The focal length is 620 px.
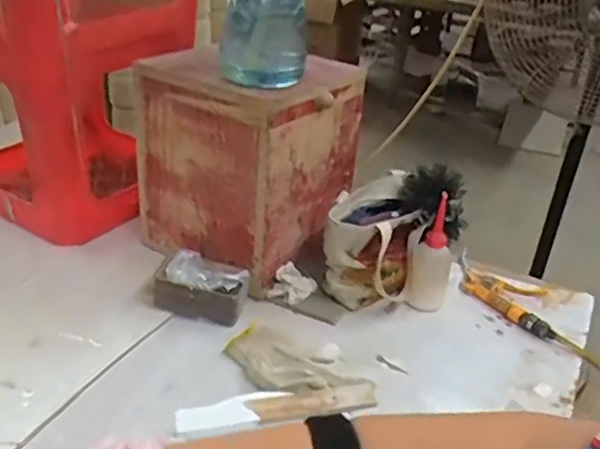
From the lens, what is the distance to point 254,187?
0.862m

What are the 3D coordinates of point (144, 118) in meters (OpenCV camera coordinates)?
(-0.232, -0.158, 0.928)

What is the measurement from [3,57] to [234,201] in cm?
36.4

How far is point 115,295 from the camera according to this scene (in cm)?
90.8

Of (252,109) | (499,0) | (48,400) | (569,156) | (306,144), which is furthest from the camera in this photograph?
(499,0)

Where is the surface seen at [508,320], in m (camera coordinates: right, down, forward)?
(0.311, 0.143, 0.926)

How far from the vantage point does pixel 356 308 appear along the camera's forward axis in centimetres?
91.9

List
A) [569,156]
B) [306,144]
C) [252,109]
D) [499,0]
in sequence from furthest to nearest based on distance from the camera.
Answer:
[499,0], [569,156], [306,144], [252,109]

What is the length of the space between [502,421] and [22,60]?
76.3 centimetres

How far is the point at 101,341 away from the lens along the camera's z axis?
81.7 centimetres

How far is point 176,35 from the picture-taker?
3.578ft

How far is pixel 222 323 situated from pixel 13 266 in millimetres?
354

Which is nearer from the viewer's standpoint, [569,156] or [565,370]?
[565,370]

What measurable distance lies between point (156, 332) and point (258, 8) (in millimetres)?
452

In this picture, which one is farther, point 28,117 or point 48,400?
point 28,117

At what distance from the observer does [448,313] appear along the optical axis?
95.1 cm

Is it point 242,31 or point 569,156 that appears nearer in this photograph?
point 242,31

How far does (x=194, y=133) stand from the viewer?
0.873 meters

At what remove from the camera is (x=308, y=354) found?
2.650 feet

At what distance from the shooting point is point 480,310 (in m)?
0.951

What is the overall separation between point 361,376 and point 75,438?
0.344 metres

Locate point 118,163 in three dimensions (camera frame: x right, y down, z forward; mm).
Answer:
(-364, -121, 1242)

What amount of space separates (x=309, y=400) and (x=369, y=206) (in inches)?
15.89
